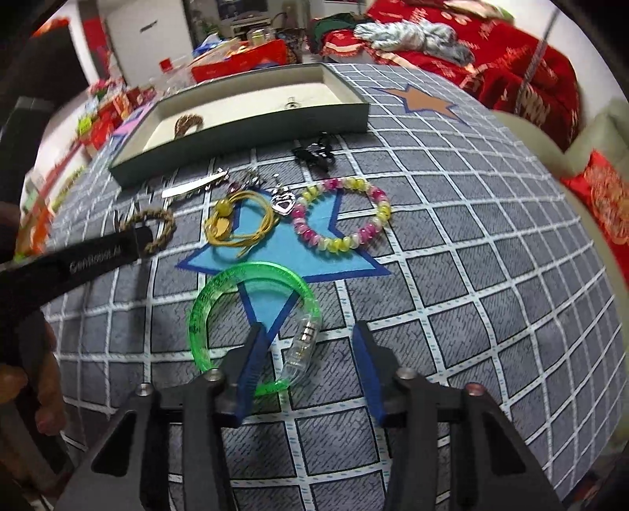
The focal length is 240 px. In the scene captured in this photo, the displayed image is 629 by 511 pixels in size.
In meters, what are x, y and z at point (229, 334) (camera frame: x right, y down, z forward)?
(-0.045, 0.038, 0.130)

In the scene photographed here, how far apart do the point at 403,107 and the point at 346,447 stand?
370 millimetres

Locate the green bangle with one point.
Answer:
(252,315)

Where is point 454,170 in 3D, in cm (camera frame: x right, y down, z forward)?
(14.3, -9.6, 19.0)

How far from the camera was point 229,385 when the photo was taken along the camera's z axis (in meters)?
0.073

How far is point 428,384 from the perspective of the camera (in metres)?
0.068

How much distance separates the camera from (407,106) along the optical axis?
0.263m

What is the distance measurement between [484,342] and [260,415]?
0.137m

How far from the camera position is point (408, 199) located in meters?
0.172

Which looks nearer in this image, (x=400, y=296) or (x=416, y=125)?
(x=400, y=296)

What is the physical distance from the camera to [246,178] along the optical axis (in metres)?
0.180

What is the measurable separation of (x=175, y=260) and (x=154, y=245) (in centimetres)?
2.7

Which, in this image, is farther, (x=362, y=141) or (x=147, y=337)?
(x=362, y=141)

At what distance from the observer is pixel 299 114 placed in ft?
0.634

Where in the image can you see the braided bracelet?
(163, 224)

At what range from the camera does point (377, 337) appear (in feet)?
0.409

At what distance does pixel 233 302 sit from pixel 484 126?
0.416 meters

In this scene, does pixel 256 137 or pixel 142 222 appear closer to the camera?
pixel 142 222

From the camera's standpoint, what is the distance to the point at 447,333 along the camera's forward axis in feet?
0.398
